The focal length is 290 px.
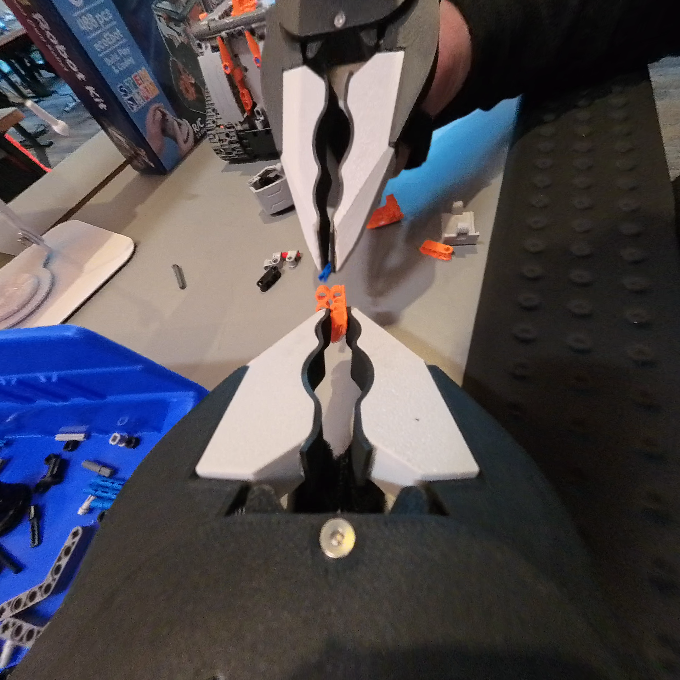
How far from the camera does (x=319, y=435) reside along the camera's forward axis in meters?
0.073

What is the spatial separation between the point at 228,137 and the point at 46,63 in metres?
5.857

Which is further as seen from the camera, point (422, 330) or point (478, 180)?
point (478, 180)

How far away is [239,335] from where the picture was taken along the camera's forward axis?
0.217 m

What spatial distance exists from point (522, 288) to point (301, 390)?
5.95 inches

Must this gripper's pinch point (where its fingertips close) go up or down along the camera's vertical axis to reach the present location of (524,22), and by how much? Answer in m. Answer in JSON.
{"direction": "up", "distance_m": 0.195}

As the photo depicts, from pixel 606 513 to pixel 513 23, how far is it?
282 millimetres

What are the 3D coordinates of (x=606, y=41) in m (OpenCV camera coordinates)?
(0.200, -0.224, 0.215)

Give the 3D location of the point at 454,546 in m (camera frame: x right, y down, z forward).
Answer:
(0.019, 0.035, 0.048)

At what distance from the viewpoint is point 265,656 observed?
0.124ft

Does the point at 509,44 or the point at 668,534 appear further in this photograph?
the point at 509,44

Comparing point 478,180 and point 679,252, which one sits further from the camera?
point 478,180

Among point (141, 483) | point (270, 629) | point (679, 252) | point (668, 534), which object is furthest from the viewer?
point (679, 252)

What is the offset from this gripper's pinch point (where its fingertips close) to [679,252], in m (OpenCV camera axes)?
(0.187, -0.033, 0.006)

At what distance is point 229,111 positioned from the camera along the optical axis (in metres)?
0.294

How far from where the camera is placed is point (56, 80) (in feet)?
12.535

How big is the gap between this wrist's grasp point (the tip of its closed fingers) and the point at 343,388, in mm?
54

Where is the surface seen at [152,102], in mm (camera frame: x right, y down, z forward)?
(-223, -282, 339)

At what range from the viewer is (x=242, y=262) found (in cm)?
26.0

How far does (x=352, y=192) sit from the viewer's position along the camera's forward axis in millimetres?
143

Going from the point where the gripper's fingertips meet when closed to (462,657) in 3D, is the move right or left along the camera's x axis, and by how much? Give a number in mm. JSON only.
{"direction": "right", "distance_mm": 16}

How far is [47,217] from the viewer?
386mm

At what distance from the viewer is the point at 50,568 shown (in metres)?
0.158

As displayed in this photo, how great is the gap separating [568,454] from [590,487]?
0.043ft

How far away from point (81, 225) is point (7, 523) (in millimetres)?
328

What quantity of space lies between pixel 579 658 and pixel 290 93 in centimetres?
21.1

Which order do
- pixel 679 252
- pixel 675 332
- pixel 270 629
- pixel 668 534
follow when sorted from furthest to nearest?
pixel 679 252 → pixel 675 332 → pixel 668 534 → pixel 270 629
